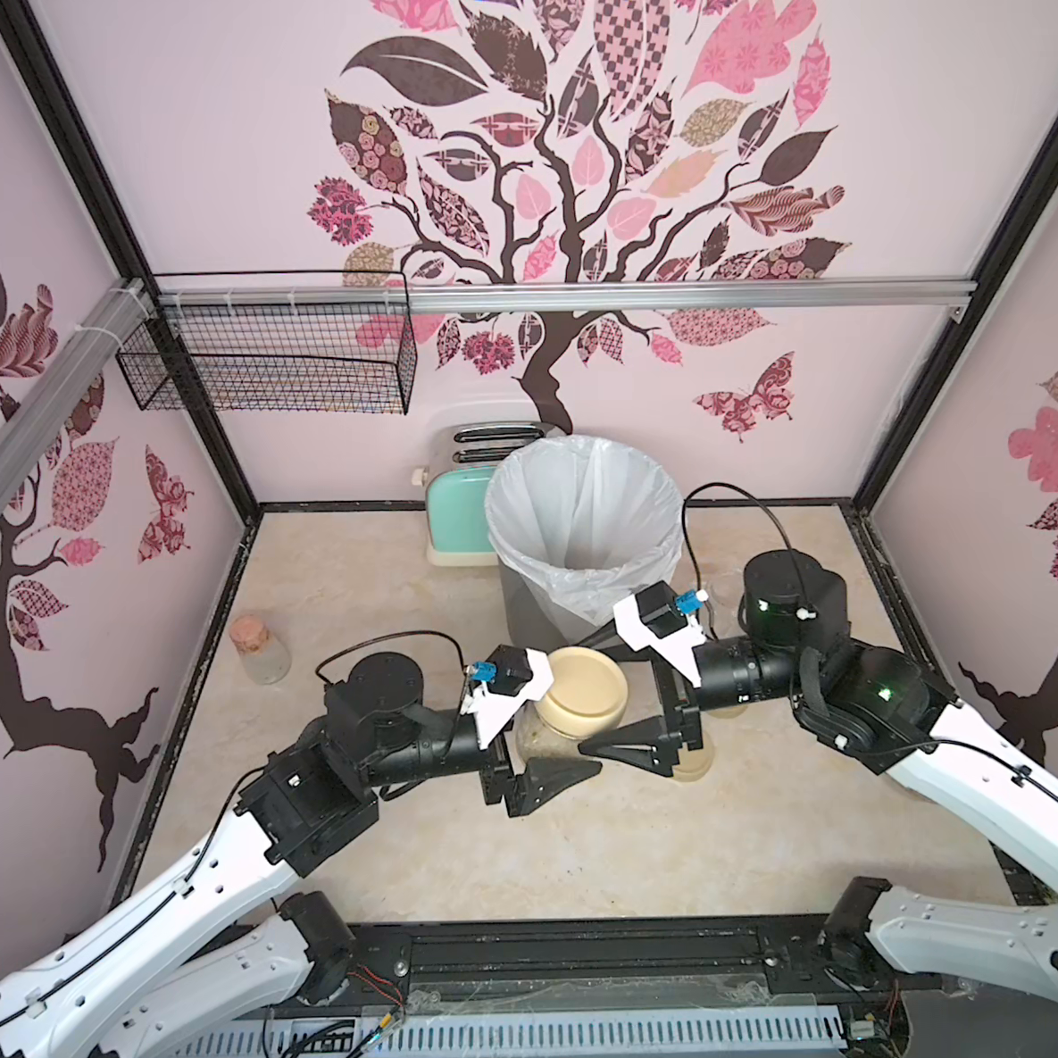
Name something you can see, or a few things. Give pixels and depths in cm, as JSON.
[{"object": "mint green toaster", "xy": [457, 488], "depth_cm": 102.5}, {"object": "small jar pink lid", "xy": [262, 653], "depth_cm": 93.8}]
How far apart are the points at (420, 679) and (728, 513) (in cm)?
89.3
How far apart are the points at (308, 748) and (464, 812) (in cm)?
40.2
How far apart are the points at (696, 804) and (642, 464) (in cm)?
47.4
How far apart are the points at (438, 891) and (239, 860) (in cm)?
41.2
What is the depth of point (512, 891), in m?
0.814
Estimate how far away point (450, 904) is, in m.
0.801
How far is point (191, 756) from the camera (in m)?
0.919
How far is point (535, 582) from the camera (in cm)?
79.9
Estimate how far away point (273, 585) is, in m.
1.114
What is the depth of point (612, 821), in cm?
86.7
